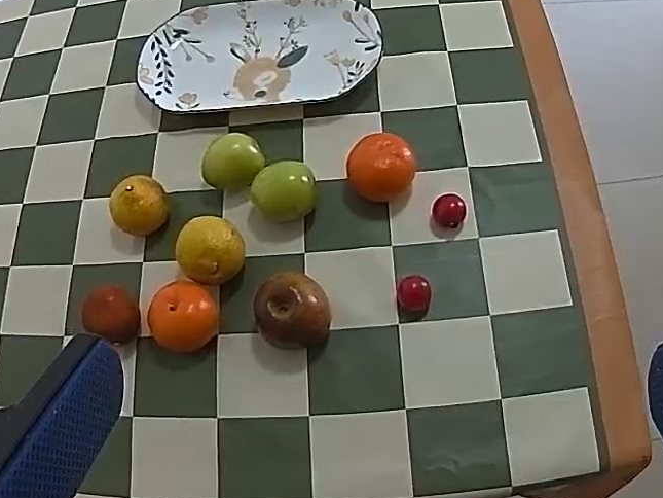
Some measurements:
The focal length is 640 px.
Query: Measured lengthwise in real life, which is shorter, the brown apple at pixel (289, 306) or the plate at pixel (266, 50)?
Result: brown apple
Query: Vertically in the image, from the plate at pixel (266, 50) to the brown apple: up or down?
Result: down
